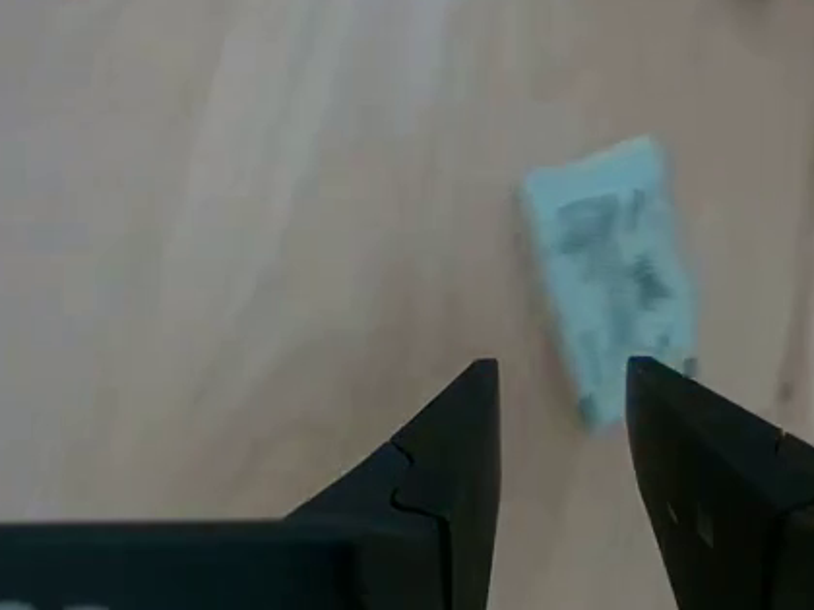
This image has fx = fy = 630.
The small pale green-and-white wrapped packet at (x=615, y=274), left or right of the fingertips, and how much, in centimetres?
right: 1.6 cm
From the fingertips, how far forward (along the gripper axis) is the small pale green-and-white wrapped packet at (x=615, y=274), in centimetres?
about 4.0 cm
